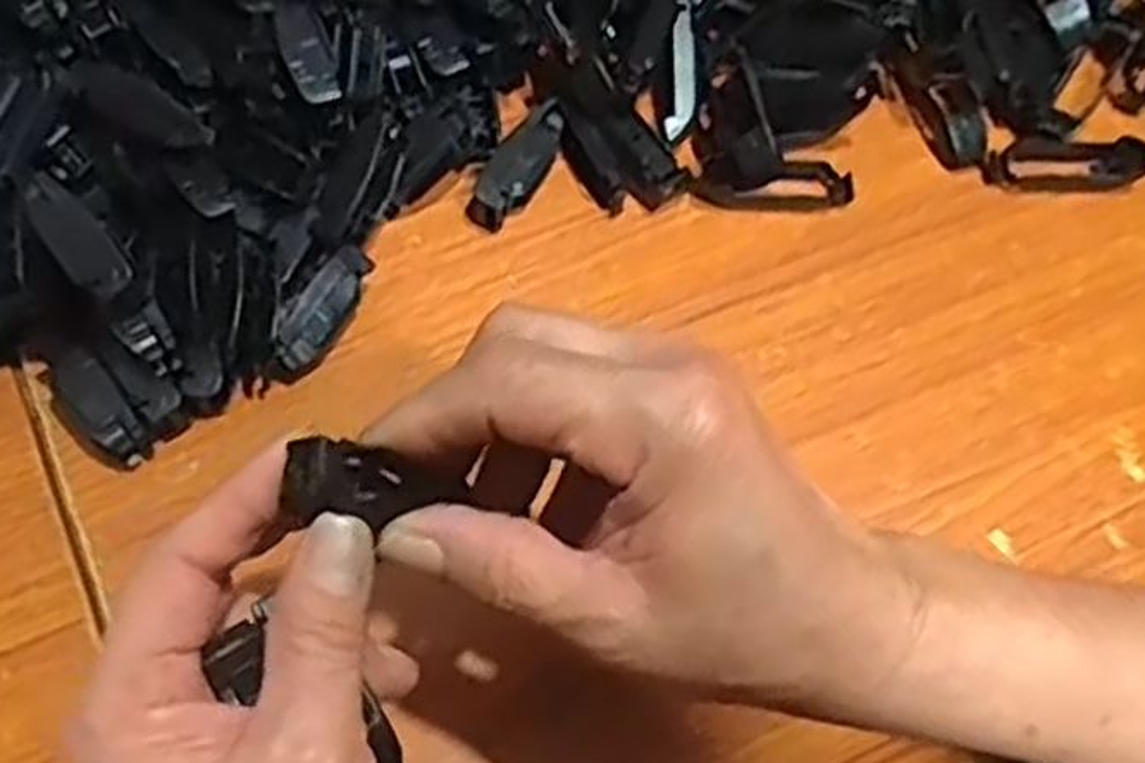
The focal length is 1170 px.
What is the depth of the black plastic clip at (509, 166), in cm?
43.2
